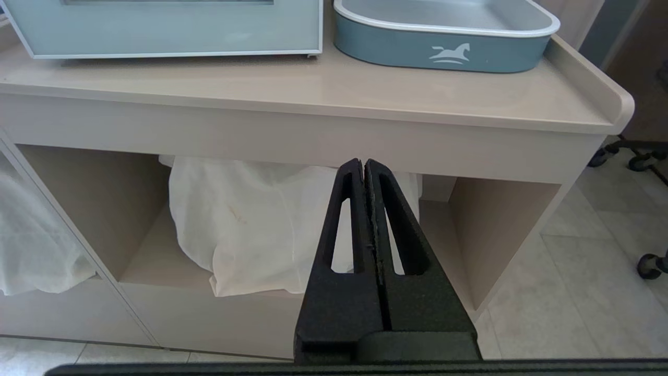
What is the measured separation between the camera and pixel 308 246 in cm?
71.9

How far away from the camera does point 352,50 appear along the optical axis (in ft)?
1.680

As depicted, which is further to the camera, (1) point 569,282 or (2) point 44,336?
(1) point 569,282

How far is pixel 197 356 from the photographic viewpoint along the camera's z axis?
39.03 inches

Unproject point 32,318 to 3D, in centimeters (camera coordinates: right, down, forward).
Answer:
(-82.8, 35.7, 92.7)

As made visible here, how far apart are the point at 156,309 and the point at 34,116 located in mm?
560

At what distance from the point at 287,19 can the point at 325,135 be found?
16.2cm

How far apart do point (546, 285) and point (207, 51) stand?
1.384 m

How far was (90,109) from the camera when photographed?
0.438 metres

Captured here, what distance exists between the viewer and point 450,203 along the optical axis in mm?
976

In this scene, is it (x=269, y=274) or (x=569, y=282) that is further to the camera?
(x=569, y=282)

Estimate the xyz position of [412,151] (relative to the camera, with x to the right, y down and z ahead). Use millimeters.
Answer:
(102, -49, 460)

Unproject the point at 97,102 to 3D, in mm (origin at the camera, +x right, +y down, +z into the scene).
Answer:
(-302, -109, 430)

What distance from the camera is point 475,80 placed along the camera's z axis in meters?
0.484

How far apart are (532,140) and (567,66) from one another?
159 mm

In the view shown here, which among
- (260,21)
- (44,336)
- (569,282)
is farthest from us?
(569,282)

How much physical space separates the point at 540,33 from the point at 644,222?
153.9 cm

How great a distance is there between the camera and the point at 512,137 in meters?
0.436

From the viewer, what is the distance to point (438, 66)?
1.629 feet

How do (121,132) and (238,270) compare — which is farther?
(238,270)

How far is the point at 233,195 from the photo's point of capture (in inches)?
26.63

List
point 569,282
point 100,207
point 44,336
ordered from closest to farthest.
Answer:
point 100,207 → point 44,336 → point 569,282

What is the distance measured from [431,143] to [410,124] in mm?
44
